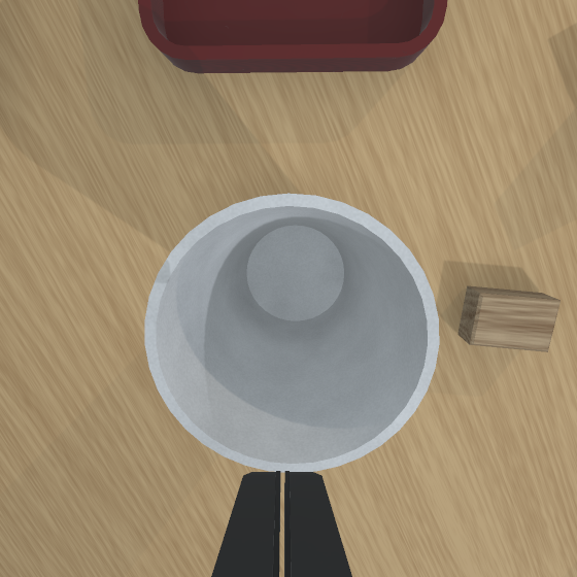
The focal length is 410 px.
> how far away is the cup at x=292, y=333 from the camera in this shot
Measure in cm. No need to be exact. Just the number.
19
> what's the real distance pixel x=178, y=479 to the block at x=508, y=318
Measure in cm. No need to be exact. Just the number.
20
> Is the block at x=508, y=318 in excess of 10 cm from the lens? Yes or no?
yes
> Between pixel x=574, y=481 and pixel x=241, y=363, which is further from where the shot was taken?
pixel x=574, y=481
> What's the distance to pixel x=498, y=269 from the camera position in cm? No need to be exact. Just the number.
20
